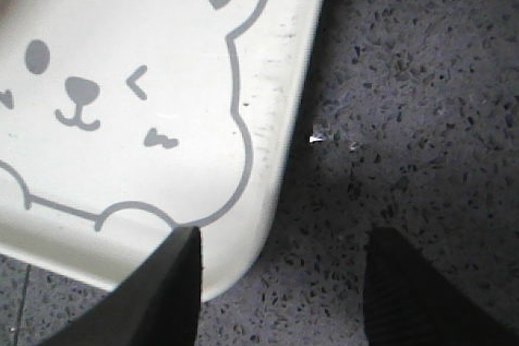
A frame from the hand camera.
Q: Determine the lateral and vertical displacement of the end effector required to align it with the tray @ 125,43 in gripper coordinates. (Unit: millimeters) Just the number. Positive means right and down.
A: (-48, -38)
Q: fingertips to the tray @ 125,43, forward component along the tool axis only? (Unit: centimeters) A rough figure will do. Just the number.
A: 6
